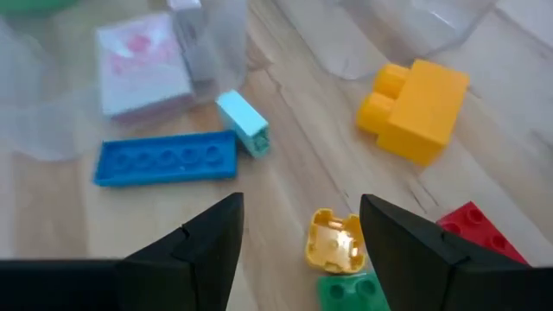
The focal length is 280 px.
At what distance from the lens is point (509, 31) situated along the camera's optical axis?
254 millimetres

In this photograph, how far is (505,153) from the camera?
0.198 metres

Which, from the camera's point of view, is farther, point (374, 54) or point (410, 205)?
point (374, 54)

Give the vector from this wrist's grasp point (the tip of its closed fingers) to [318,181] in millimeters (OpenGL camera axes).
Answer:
(19, 1, -86)

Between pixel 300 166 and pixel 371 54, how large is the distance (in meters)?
0.127

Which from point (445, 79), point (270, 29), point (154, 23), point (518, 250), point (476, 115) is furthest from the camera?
point (270, 29)

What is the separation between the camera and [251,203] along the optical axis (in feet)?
0.623

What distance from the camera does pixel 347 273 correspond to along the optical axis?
154 mm

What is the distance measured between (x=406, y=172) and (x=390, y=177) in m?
0.013

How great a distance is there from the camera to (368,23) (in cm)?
26.7

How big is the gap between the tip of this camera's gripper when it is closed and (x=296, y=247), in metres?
0.076

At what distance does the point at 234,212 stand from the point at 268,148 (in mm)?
120

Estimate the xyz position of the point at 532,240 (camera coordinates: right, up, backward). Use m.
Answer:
(0.157, -0.051, -0.170)

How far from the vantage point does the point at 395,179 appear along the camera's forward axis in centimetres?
19.3

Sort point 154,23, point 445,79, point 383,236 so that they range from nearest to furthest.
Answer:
point 383,236 → point 445,79 → point 154,23

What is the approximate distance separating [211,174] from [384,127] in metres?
0.121

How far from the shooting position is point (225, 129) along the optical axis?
217mm

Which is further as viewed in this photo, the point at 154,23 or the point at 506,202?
the point at 154,23

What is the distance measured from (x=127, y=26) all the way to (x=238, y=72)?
11.5 cm

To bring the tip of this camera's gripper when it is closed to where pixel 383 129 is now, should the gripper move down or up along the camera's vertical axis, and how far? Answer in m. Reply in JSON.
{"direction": "up", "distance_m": 0.037}

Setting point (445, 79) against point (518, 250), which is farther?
point (445, 79)

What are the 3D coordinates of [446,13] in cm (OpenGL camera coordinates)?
(16.4, 13.8, -26.9)

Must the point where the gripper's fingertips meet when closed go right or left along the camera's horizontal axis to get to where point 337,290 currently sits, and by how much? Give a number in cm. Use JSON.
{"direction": "right", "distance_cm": 2.2}

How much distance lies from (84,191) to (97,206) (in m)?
0.017

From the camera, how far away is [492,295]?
0.049 metres

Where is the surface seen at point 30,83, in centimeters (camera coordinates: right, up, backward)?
(-22.3, 6.6, -25.2)

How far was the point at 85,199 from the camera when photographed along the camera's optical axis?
197 millimetres
